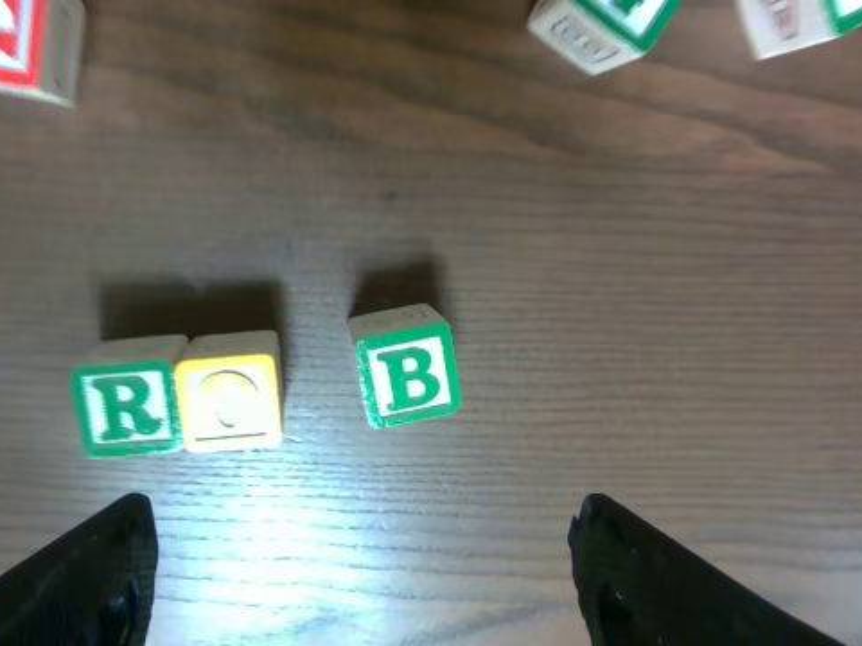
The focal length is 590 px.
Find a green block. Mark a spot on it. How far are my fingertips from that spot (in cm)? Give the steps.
Where the fingertips would meet: pixel (354, 530), depth: about 9.5 cm
Green block: pixel (401, 338), depth: about 17.8 cm
Forward = object depth - fingertip depth = 17.8 - 9.5 = 8.3 cm
Right of the fingertips: about 1.3 cm
Down from the fingertips: about -2.9 cm
Straight-line distance = sqrt(forward^2 + right^2 + down^2) = sqrt(8.3^2 + 1.3^2 + (-2.9)^2) = 8.9 cm
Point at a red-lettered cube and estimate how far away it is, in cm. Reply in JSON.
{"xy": [2, 45], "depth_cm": 14.9}
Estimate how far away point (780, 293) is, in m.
0.222
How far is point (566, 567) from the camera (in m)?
0.239
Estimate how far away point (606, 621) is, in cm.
8.4
